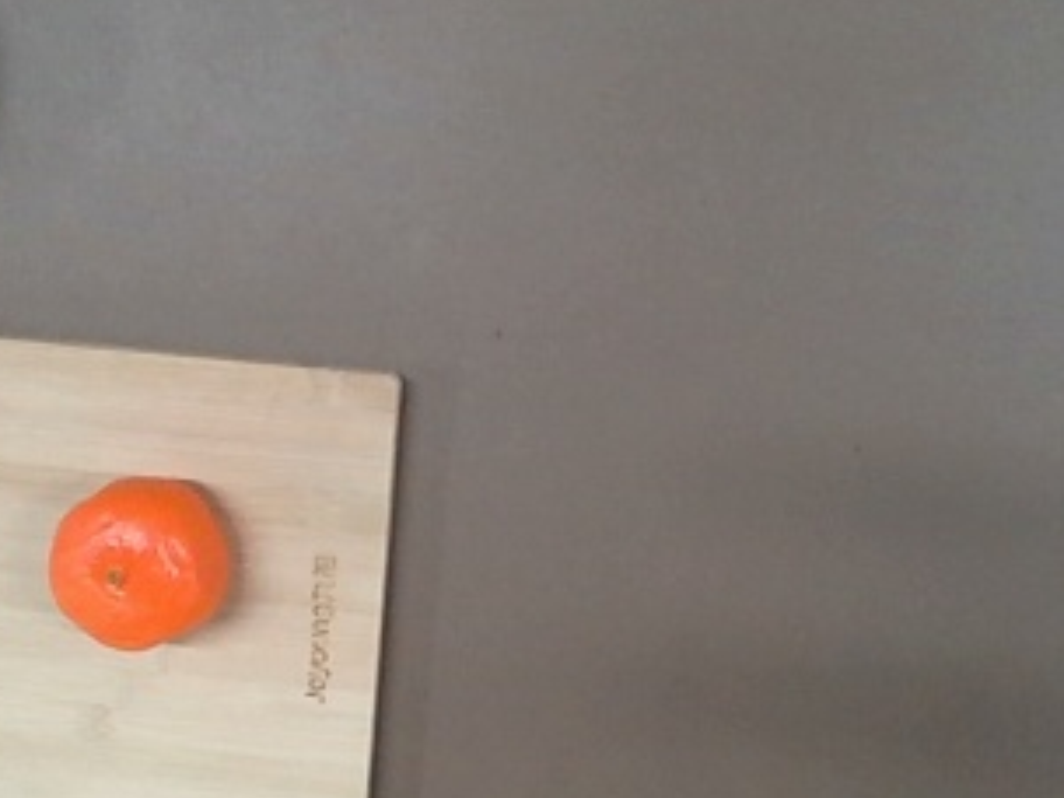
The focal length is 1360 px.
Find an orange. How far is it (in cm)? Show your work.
Position in the image: (145, 558)
Edges: (50, 563), (232, 563)
Apparent size = 232 - 50 = 182 px
Real size ≈ 7.6 cm
Depth = focal length · real size / apparent size = 1360 · 7.6 / 182 = 56.8 cm
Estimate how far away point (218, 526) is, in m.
0.614
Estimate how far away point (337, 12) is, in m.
0.584
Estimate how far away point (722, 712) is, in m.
0.627
